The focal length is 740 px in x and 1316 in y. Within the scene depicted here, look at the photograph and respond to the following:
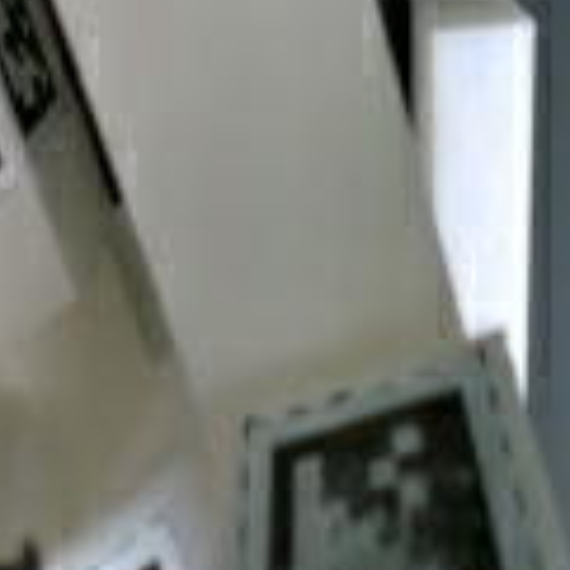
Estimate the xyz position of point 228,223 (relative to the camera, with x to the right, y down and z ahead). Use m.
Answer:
(-0.006, -0.004, 0.085)

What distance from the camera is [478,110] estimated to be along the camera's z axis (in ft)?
0.502

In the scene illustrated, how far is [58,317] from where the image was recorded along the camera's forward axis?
0.171 m

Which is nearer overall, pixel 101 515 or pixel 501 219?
pixel 101 515

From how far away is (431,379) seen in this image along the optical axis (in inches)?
3.12

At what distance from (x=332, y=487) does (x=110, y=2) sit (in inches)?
1.46

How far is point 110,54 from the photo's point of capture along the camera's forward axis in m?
0.081

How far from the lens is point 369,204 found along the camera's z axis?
0.277ft

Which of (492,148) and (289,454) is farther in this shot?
(492,148)

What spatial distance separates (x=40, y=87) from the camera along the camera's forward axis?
171mm

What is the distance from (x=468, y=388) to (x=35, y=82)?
0.124 metres

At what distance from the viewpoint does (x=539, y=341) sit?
196 mm

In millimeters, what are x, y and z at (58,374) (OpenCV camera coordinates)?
(-51, 11, 171)

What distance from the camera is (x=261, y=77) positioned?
8.1 cm

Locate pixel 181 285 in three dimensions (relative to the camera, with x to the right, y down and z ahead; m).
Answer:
(-0.012, 0.000, 0.086)

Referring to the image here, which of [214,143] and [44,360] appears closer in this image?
[214,143]

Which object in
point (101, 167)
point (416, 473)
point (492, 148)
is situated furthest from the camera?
point (101, 167)

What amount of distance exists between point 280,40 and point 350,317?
0.020 metres

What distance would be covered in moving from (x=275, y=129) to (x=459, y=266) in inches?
3.42

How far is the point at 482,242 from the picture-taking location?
0.521 feet

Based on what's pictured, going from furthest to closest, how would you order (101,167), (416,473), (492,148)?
(101,167)
(492,148)
(416,473)
